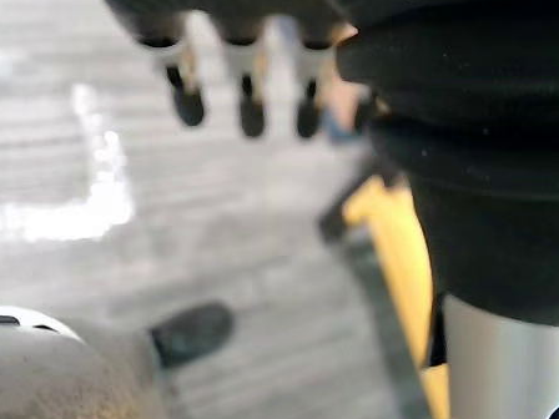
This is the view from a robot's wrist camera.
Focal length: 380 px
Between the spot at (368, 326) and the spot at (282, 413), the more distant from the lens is the spot at (368, 326).
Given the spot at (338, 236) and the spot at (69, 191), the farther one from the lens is the spot at (338, 236).
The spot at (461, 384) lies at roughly 74mm from the camera.
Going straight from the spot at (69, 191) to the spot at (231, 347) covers 316mm.
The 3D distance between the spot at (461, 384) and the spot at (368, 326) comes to 536mm.
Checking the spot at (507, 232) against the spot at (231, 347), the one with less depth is the spot at (507, 232).
